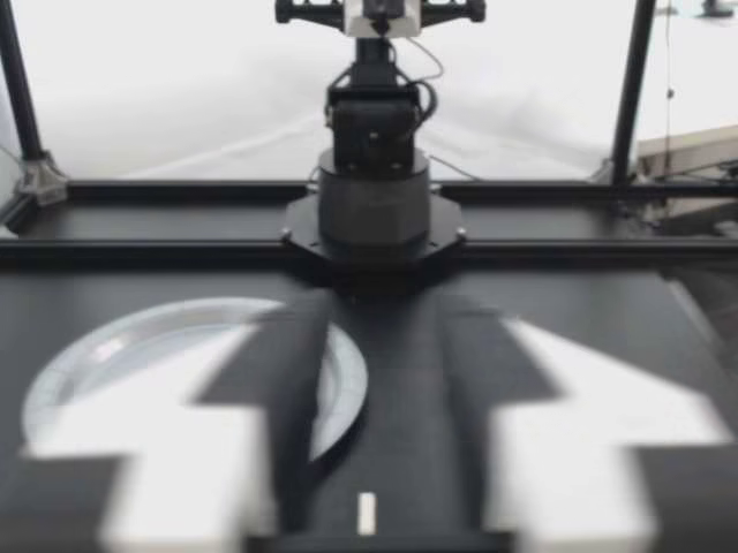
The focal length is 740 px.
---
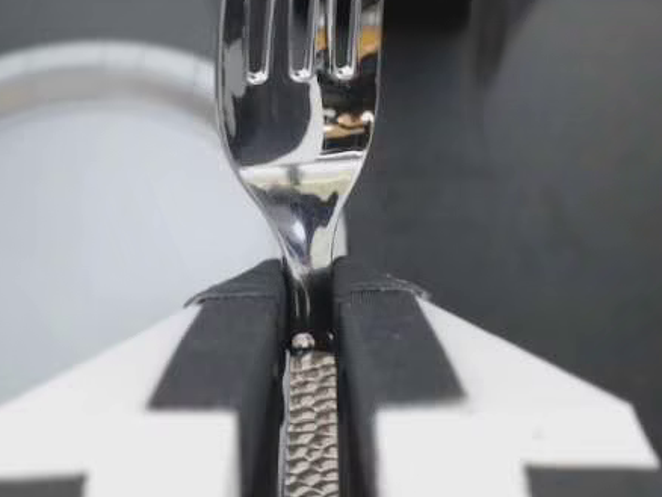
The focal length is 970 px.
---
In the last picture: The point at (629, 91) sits 455 mm from the camera.
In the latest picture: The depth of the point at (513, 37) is 472 mm.
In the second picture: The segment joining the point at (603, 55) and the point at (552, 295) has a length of 133 mm.
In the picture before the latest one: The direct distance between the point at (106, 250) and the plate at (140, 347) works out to 171 mm.
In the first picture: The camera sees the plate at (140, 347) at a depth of 597 mm.
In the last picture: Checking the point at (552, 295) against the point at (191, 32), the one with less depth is the point at (552, 295).
